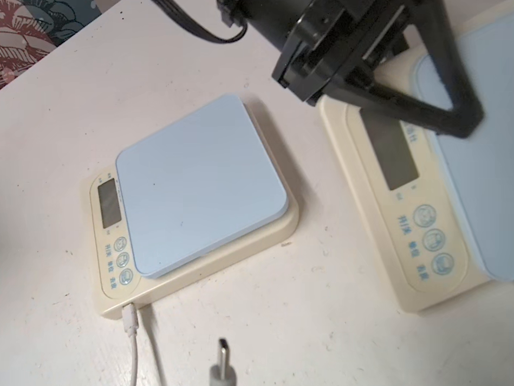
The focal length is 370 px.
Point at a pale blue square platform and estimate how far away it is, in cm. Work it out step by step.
Position in the image: (201, 184)
Edges: (126, 218), (265, 149)
Size in the image = √((265 − 126)² + (218 − 149)²) = 155 px
Physical size ≈ 12.3 cm
Distance from the camera = focal length × physical size / size in the image = 370 × 12.3 / 155 = 29.4 cm
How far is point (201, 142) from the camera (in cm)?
30.5
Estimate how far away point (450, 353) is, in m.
0.217
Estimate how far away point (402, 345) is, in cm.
22.7
